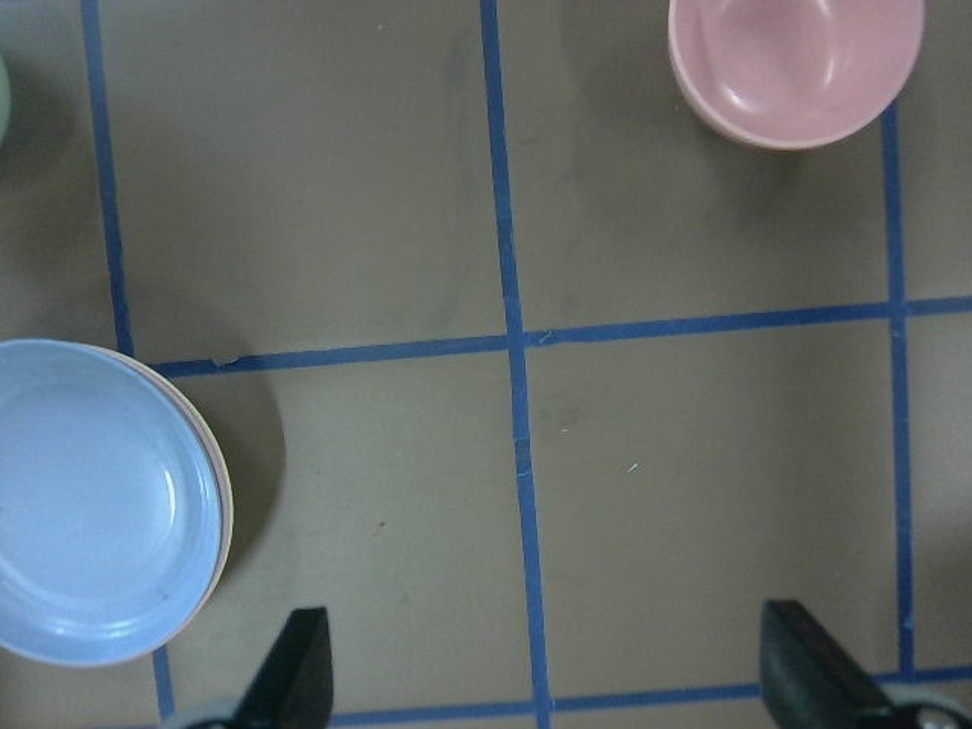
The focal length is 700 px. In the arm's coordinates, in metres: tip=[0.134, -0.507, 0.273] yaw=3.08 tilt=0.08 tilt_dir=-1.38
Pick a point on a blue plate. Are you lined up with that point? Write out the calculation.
Blue plate: pixel (110, 489)
Going straight down, the gripper lands at: (519, 449)
Gap right in the picture ≈ -0.261 m
Gap up in the picture ≈ -0.021 m
Picture right, in the arm's axes = (cos(yaw), sin(yaw)) = (cos(3.08), sin(3.08)) = (-0.998, 0.062)
Picture up, in the arm's axes = (-sin(yaw), cos(yaw)) = (-0.062, -0.998)
Move = gap right × picture right + gap up × picture up = -0.261 × (-0.998, 0.062) + (-0.021) × (-0.062, -0.998) = (0.262, 0.005) m
Goal = tip + move = (0.134, -0.507) + (0.262, 0.005) = (0.396, -0.502) m
Length of the move = √(0.262² + 0.005²) = 0.262 m
Lined up (within 0.02 m)? 0.262 ≥ 0.02, so no
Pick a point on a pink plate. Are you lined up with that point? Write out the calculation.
Pink plate: pixel (784, 75)
Going straight down, the gripper lands at: (519, 449)
Gap right in the picture ≈ 0.162 m
Gap up in the picture ≈ 0.225 m
Picture right, in the arm's axes = (cos(yaw), sin(yaw)) = (cos(3.08), sin(3.08)) = (-0.998, 0.062)
Picture up, in the arm's axes = (-sin(yaw), cos(yaw)) = (-0.062, -0.998)
Move = gap right × picture right + gap up × picture up = 0.162 × (-0.998, 0.062) + 0.225 × (-0.062, -0.998) = (-0.176, -0.215) m
Goal = tip + move = (0.134, -0.507) + (-0.176, -0.215) = (-0.042, -0.722) m
Length of the move = √((-0.176)² + (-0.215)²) = 0.278 m
Lined up (within 0.02 m)? 0.278 ≥ 0.02, so no
